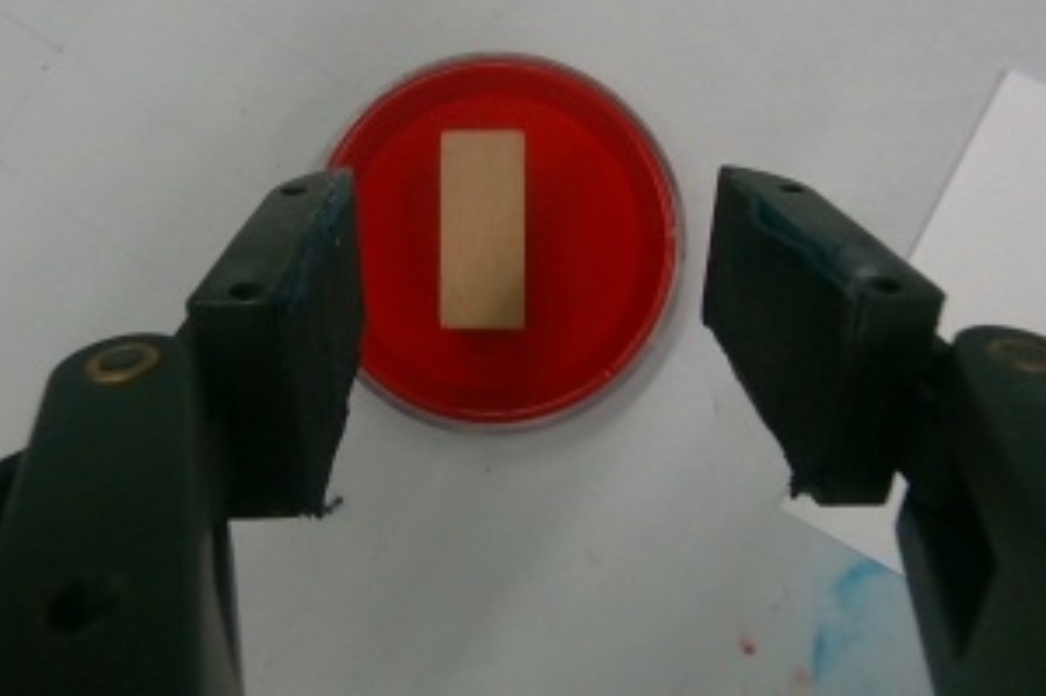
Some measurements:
Q: How far off is the wooden block from whoever took this picture?
A: 5in
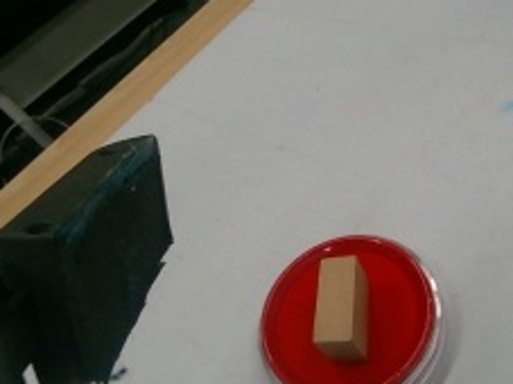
Q: How far off is the small wooden block from whoever took this picture?
A: 7in
